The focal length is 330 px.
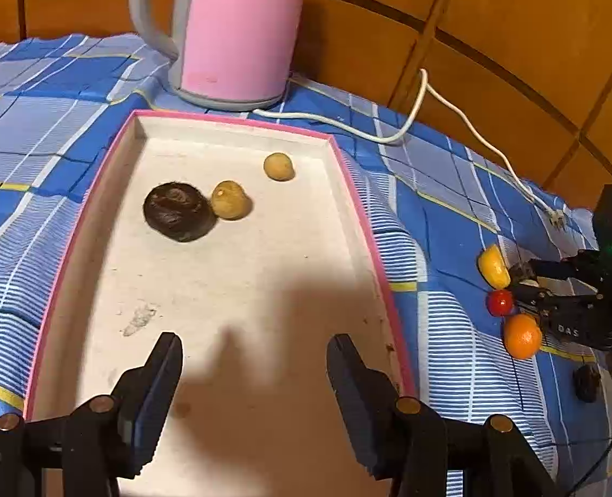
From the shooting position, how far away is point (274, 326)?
7.46 inches

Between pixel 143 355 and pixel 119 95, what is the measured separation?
293 mm

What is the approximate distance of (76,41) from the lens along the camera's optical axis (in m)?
0.392

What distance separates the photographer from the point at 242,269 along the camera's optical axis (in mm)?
208

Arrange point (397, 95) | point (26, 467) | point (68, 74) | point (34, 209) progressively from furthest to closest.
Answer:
1. point (397, 95)
2. point (68, 74)
3. point (34, 209)
4. point (26, 467)

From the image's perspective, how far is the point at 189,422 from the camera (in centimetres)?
13.9

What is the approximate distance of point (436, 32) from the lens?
0.408 meters

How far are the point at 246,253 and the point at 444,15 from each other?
46.8cm

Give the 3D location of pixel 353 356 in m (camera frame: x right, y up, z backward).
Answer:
(0.016, -0.034, -0.103)

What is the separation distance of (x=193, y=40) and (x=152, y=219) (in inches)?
8.19

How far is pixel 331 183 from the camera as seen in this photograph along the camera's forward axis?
284 mm

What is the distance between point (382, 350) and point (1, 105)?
0.476 meters

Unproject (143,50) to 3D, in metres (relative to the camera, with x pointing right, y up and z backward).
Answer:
(-0.230, 0.303, -0.390)

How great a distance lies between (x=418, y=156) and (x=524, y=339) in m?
0.269

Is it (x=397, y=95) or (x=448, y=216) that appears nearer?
(x=448, y=216)

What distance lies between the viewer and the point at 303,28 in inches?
16.70

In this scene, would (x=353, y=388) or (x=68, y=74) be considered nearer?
(x=353, y=388)

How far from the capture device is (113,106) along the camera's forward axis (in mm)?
286

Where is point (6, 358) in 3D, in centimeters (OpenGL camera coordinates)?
(-15.4, -6.0, -11.5)

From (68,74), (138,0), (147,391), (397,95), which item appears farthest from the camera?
(397,95)

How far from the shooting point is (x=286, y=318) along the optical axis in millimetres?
195

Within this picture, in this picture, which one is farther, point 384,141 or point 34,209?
point 384,141

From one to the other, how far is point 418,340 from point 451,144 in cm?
38.3
